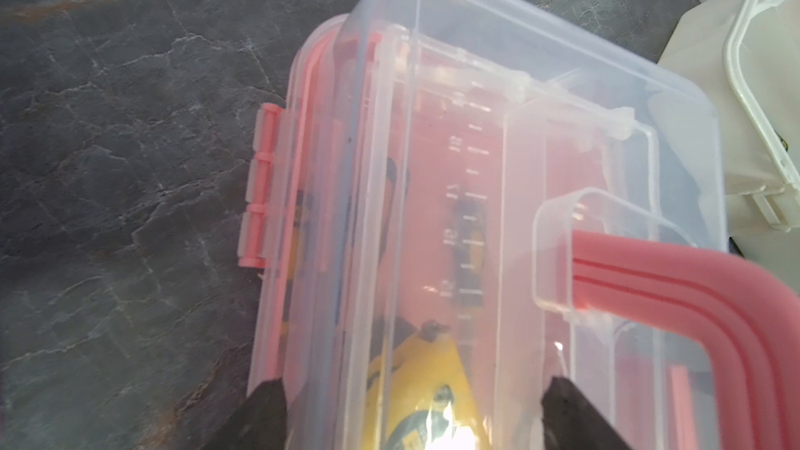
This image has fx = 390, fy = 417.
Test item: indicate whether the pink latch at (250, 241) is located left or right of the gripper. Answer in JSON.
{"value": "left"}

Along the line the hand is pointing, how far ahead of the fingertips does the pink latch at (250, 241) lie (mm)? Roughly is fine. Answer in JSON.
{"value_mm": 78}

